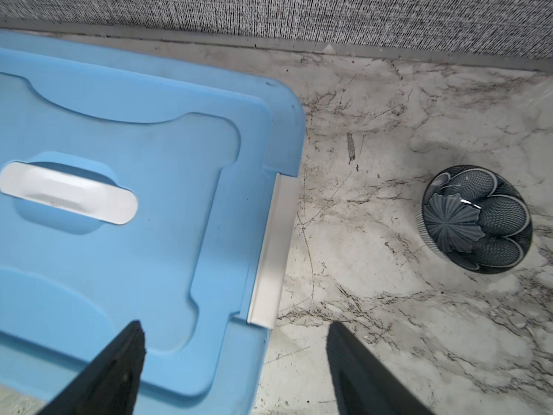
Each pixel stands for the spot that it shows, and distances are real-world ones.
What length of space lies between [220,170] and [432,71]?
1.324ft

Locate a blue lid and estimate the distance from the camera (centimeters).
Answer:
[78,197], 15.8 centimeters

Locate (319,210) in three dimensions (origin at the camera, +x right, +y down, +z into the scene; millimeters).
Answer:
(57, 3, 360)

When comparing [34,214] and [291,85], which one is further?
[291,85]

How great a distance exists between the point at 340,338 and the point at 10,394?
1.480ft

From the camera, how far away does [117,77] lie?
0.18 meters

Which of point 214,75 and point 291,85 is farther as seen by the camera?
point 291,85

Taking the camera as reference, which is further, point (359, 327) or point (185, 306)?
point (359, 327)

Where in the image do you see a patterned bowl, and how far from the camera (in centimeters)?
(474,218), 35.6 centimeters

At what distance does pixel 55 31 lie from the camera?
38.8 centimetres

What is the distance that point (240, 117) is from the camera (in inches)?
7.18

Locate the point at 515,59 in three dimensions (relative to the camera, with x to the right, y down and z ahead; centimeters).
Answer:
(37.1, -22.0, 44.8)

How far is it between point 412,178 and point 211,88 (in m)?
0.31

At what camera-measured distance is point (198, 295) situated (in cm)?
15.8

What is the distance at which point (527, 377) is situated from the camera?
0.35 metres

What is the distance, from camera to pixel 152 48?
15.17 inches

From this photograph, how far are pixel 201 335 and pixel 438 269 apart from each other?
1.070 ft

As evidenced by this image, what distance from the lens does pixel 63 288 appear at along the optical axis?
14.9cm

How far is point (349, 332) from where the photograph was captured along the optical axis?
9.1 centimetres
